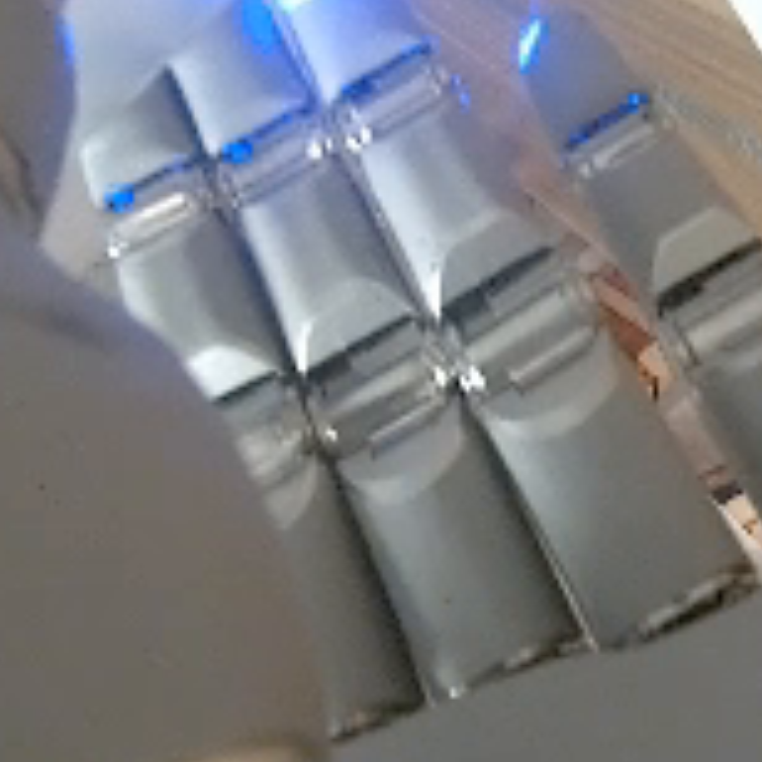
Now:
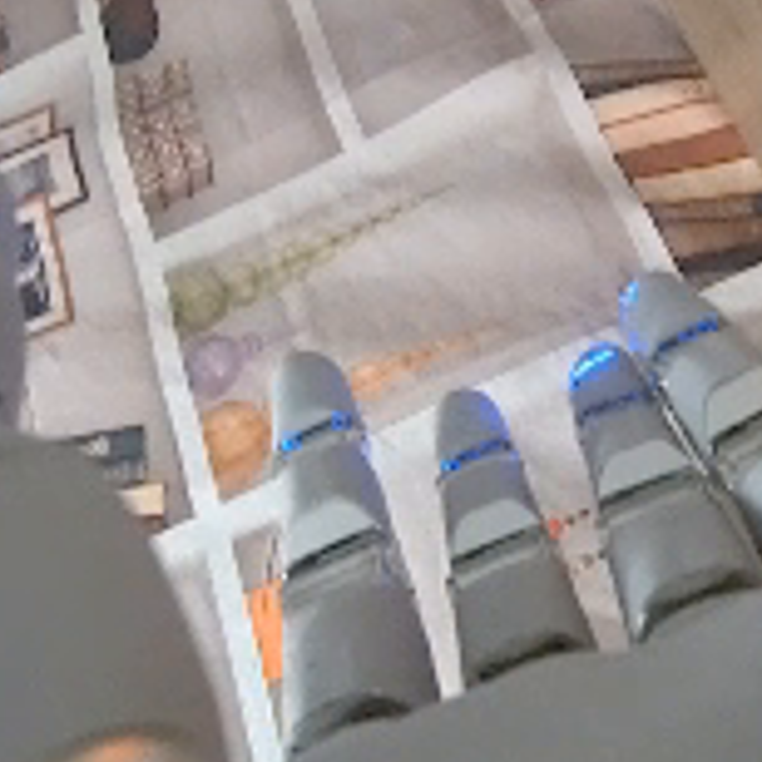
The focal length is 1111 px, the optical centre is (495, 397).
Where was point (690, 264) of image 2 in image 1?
out of view
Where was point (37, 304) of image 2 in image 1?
out of view
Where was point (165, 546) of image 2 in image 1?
out of view
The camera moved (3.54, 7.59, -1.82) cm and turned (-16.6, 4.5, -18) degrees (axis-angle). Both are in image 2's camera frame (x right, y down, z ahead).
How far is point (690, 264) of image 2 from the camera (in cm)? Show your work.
Match in image 1: out of view, so can't triangulate
Depth: about 69.0 cm
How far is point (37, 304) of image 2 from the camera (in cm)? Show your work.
Match in image 1: out of view, so can't triangulate
Depth: about 78.4 cm
